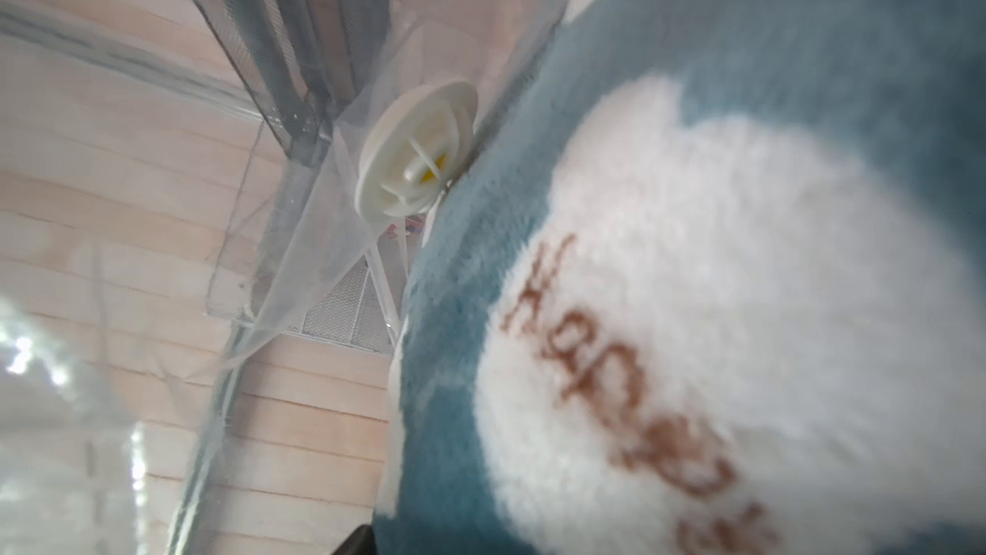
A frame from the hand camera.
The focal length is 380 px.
The round white valve @ (416, 148): how do the jaws need to move on all three axes to get there? Use cm. Answer in a sentence.
=> To land the fingertips on the round white valve @ (416, 148), translate the gripper 3.9 centimetres left, 8.1 centimetres up and 8.3 centimetres forward.
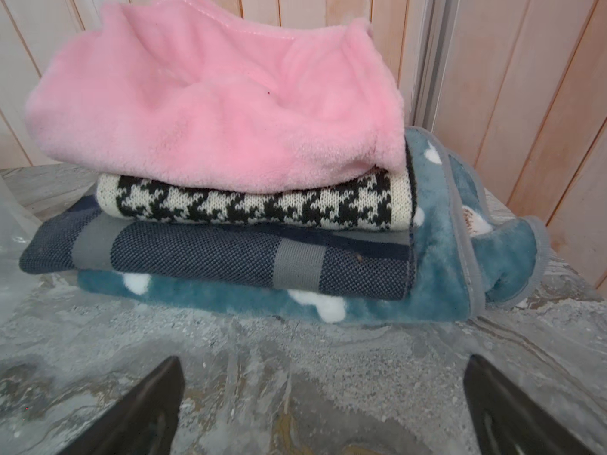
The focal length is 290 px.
The pink blanket @ (206, 101): how do the jaws need to move on all three axes to get there? Use cm. Answer in a sentence.
=> To land the fingertips on the pink blanket @ (206, 101), translate the gripper 8.5 centimetres left, 6.1 centimetres up and 14.5 centimetres forward.
